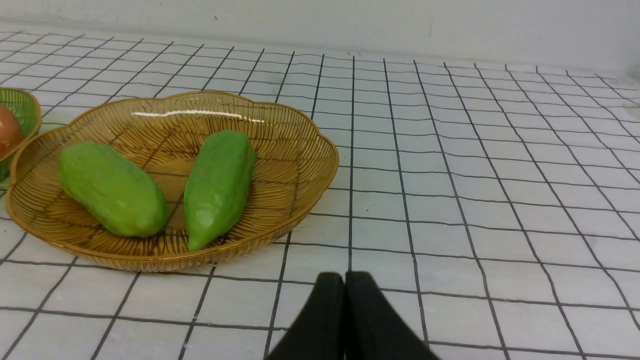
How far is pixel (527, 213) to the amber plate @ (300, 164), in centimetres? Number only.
21
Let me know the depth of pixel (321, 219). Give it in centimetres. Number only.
38
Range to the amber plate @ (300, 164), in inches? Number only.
17
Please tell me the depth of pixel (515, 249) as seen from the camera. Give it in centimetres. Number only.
37
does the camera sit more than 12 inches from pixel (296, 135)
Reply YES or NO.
YES.
